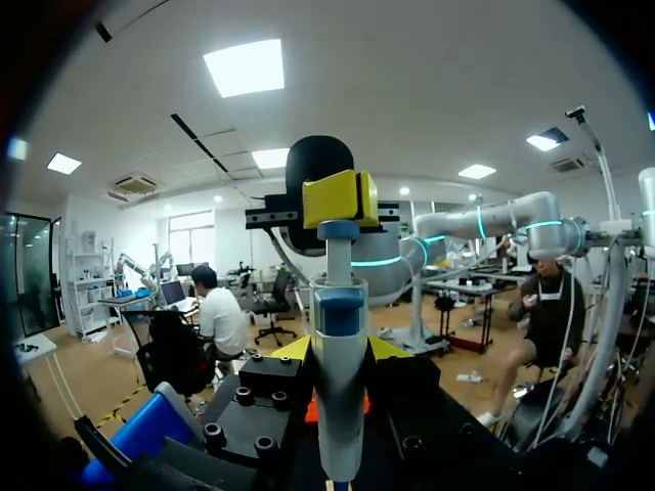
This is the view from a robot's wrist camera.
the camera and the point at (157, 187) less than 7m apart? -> yes
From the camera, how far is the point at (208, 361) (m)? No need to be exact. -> 1.06
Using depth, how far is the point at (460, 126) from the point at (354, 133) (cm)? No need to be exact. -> 137
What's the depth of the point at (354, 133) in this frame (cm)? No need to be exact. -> 244
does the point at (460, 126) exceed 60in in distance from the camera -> yes
